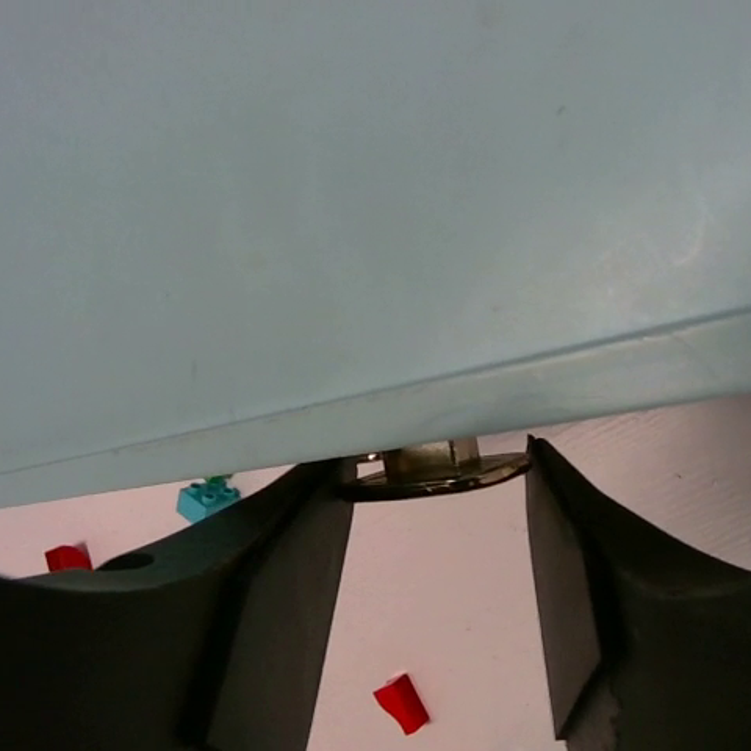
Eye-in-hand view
Euclidean distance to the tan drawer handle located at (435, 465) from fingertips (cm) = 3
